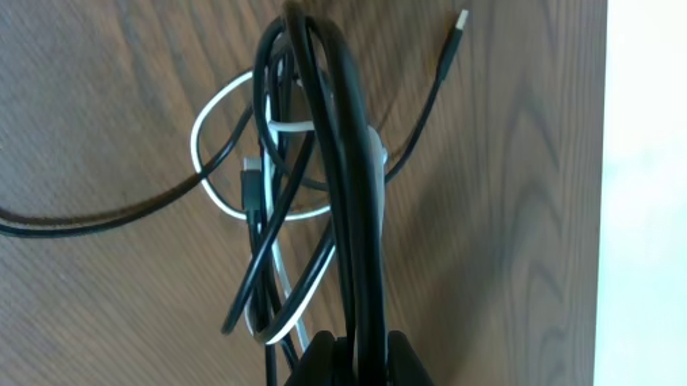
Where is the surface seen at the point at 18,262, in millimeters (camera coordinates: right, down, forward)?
(-163, 35, 225)

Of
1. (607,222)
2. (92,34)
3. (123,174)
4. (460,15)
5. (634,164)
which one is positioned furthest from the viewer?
(607,222)

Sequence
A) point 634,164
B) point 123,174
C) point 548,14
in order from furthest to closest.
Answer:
1. point 634,164
2. point 548,14
3. point 123,174

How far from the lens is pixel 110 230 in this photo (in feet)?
0.786

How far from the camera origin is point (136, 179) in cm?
23.6

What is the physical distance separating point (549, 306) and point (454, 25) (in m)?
0.367

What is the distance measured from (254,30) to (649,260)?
46.2 centimetres

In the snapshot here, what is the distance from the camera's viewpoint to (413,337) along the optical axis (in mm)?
403

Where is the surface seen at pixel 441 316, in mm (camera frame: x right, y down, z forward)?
(92, 116, 409)

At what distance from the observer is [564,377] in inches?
23.92

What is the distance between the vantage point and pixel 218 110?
24.1 cm

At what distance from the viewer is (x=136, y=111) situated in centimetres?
22.3

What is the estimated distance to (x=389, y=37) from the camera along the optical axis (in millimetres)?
272

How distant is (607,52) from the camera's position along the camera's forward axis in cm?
37.6

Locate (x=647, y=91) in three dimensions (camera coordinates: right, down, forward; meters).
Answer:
(0.259, -0.087, 0.364)

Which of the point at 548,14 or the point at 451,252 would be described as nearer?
the point at 548,14

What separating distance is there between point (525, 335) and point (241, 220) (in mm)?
387

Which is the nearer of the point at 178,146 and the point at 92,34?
the point at 92,34

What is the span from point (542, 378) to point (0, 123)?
62.8cm

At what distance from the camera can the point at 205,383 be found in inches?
12.21

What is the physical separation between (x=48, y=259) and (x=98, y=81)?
9.6 cm

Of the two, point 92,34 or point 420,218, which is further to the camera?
point 420,218

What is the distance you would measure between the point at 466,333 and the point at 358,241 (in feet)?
1.329
